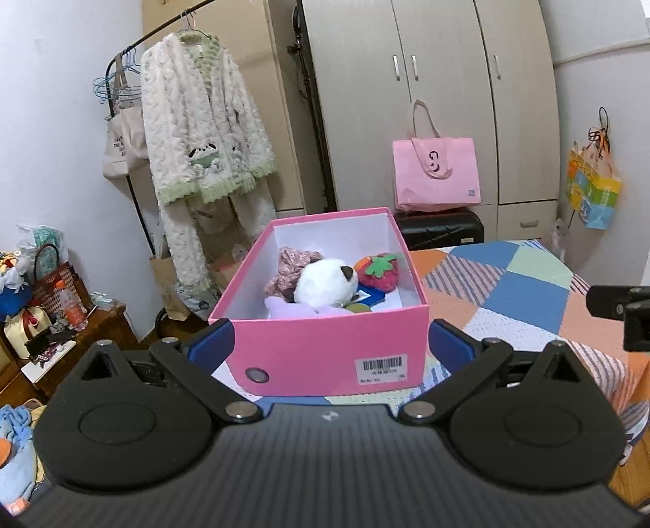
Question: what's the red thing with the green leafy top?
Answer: It looks like a strawberry-shaped plush toy.

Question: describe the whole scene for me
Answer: A black gripper points at an open pink box of soft toys on a surface covered in a colourful patchwork cloth. Behind it are pale wardrobe cabinets with a pink tote bag in front, and a clothes rack with a fluffy white garment. The left side is cluttered with bags and small items.

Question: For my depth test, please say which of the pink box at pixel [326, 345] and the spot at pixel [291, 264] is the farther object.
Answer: spot at pixel [291, 264]

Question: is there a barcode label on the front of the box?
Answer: Yes, on the right side.

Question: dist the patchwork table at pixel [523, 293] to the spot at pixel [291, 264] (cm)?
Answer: 34.6

